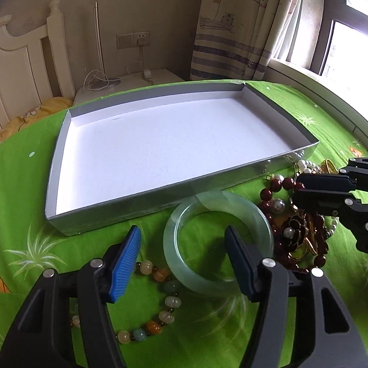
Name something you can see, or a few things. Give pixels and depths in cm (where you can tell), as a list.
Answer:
- pastel bead bracelet [168,300]
- dark red bead bracelet [268,194]
- empty grey tray [155,198]: 11.8 cm
- window [353,42]
- pale green jade bangle [220,199]

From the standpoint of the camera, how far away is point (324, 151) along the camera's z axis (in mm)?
209

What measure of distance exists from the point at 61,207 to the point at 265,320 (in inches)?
6.63

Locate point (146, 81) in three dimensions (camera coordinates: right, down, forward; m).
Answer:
(-0.169, -0.473, 0.693)

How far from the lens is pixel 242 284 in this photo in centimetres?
7.1

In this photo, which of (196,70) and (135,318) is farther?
(196,70)

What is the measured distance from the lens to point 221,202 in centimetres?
13.3

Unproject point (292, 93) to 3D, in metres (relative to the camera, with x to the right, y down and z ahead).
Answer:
(0.294, -0.244, 0.359)

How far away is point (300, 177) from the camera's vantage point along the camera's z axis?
133mm

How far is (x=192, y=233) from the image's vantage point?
0.127 meters

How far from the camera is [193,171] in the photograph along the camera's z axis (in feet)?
0.540

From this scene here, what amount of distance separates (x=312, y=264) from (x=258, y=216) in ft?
0.232

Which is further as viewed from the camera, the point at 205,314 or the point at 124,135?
the point at 124,135

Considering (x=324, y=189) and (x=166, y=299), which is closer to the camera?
(x=166, y=299)

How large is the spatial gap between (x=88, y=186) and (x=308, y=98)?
1.829ft

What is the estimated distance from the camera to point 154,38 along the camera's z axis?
2.248 ft

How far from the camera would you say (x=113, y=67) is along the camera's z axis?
2.335ft

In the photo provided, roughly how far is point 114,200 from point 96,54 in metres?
0.913
